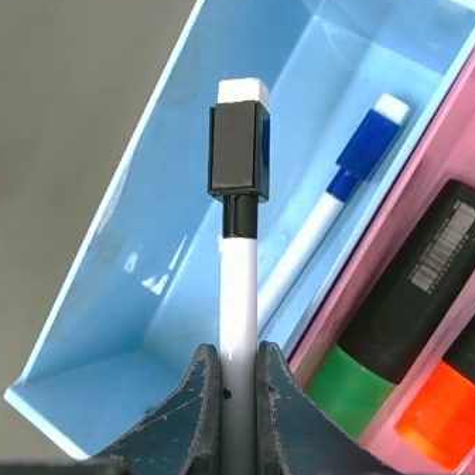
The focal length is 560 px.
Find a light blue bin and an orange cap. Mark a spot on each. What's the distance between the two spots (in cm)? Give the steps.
Light blue bin: pixel (337, 27), depth ≈ 20.8 cm
Orange cap: pixel (450, 414), depth ≈ 19.4 cm
Offset across the image ≈ 14.8 cm
Depth offset = 20.8 − 19.4 = 1.4 cm
Distance = √(offset across the image² + depth offset²) = √(14.8² + 1.4²) = 14.9 cm
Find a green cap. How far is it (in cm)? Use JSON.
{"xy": [349, 393], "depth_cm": 20.4}
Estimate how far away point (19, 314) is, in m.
0.27
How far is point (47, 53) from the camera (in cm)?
25.2
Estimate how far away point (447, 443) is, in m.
0.20
